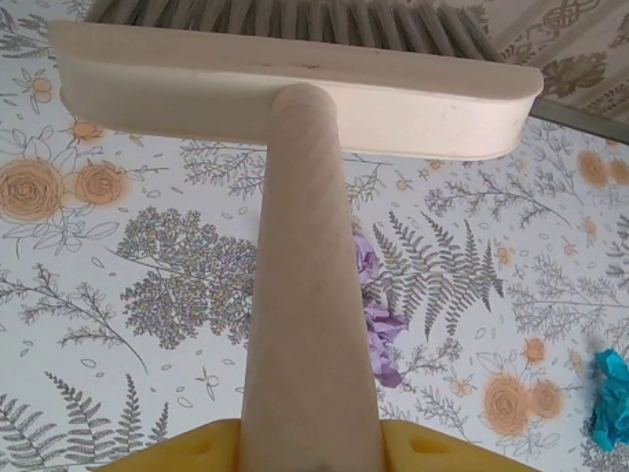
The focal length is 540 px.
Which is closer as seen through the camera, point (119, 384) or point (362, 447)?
point (362, 447)

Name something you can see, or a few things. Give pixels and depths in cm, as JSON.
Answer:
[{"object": "brush", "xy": [296, 86], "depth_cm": 15.3}]

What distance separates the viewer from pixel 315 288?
0.096 m

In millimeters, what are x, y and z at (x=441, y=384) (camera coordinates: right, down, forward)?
(92, 109, 391)

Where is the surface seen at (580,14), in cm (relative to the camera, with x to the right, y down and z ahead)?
(22.1, -18.5, 45.5)

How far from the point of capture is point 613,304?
0.491 m

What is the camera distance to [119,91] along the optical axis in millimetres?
153

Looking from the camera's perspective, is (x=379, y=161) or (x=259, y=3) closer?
(x=259, y=3)

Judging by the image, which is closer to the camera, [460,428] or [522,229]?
[460,428]

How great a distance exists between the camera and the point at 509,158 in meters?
0.492

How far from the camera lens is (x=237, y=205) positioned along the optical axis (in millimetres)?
368

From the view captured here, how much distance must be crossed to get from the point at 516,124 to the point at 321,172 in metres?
0.081

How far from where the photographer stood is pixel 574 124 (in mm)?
550

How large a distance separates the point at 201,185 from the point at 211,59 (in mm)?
217

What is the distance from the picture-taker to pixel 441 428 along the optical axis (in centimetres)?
38.0

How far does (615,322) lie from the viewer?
0.485 meters

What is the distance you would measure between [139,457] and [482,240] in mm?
412

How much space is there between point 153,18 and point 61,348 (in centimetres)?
20.6
